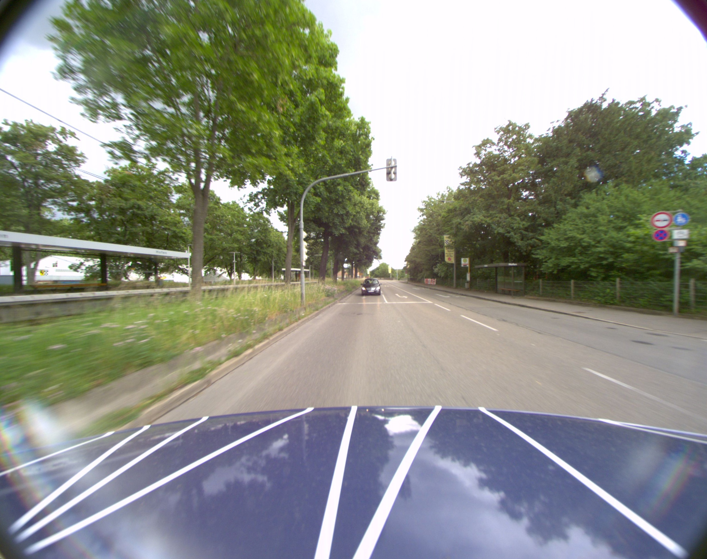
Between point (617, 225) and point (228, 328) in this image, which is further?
point (617, 225)

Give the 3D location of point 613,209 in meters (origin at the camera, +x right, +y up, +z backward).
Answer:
(13.56, 3.82, -13.02)

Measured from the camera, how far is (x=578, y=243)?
43.4 ft

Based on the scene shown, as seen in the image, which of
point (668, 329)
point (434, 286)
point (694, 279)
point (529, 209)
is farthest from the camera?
point (434, 286)

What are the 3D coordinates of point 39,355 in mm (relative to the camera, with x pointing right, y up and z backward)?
(-3679, -857, -2901)

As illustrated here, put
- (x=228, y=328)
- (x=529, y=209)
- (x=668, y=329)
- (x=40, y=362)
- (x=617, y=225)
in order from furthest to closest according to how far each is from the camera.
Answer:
(x=529, y=209)
(x=617, y=225)
(x=668, y=329)
(x=228, y=328)
(x=40, y=362)

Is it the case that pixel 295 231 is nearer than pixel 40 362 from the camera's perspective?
No

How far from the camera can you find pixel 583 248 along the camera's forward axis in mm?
14588

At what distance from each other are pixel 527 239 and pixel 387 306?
1071 centimetres

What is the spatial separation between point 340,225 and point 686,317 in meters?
14.8

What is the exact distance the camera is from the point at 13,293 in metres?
12.7

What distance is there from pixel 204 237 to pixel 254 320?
27.2 meters

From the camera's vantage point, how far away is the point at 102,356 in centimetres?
314

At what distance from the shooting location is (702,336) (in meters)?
6.76

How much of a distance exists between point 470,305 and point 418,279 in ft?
149

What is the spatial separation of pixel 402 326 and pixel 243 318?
4.92m

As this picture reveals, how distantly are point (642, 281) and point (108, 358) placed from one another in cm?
1705

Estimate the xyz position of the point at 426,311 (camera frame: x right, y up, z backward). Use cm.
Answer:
(342, -140, -1192)

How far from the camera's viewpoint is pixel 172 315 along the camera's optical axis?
5.00 meters

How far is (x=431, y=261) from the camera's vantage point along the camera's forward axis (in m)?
46.2

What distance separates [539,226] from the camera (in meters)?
16.9

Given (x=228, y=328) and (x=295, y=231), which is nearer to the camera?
(x=228, y=328)

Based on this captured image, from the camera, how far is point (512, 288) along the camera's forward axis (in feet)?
56.5
